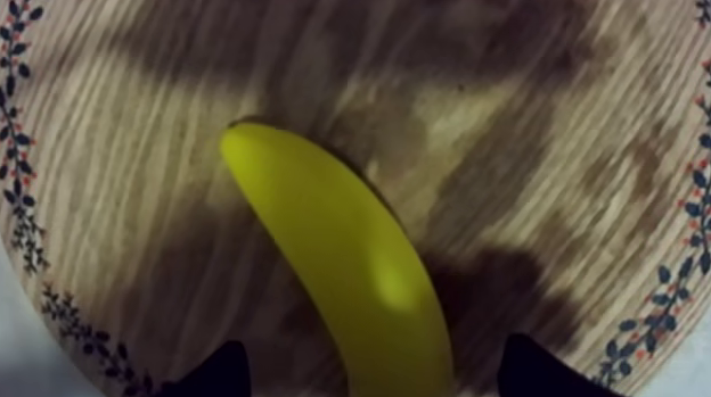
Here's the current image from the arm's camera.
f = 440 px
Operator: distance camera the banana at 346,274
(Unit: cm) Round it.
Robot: 13 centimeters
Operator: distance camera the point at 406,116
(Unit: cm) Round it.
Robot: 14 centimeters
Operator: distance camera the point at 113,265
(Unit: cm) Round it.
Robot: 16 centimeters
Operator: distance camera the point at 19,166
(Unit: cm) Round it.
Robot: 16 centimeters
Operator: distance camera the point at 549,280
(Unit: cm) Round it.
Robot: 15 centimeters
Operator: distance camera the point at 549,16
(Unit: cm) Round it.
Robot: 13 centimeters
